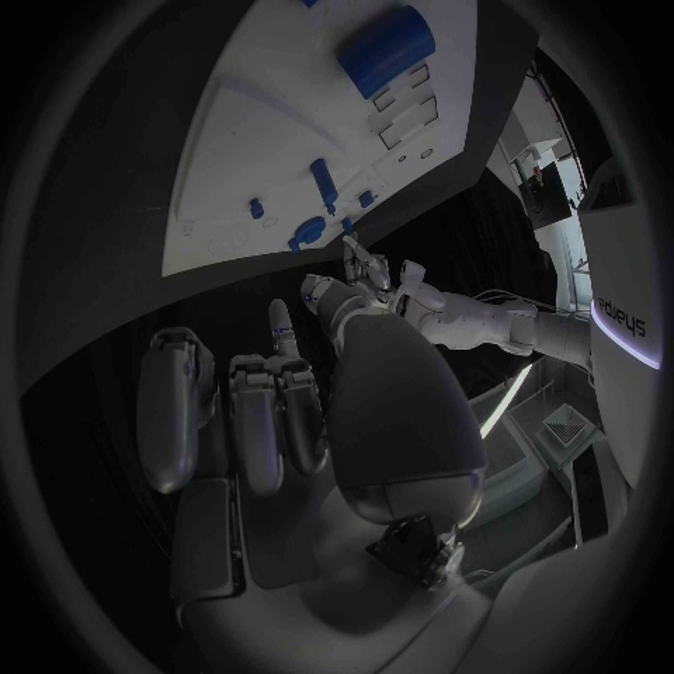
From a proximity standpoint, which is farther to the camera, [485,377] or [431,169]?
[485,377]

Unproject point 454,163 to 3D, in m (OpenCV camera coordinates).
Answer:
(0.273, -0.310, 0.301)

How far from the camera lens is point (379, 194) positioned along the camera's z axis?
329mm

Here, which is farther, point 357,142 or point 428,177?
point 428,177

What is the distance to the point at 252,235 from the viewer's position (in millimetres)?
248

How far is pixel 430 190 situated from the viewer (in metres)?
0.42

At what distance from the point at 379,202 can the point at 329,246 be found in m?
0.20

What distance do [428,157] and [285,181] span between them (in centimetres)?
25.6

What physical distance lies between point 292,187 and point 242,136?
9.1 cm

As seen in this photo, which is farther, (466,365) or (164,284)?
(466,365)

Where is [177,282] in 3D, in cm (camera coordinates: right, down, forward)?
(-24.1, -6.7, 23.2)

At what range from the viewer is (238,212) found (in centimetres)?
16.5

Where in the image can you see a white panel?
[624,301]

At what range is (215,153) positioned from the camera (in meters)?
0.09

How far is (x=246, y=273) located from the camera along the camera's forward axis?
38.1 cm

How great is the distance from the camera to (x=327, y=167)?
0.576 ft

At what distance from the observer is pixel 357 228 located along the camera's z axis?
494 mm

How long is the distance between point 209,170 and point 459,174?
0.57 meters
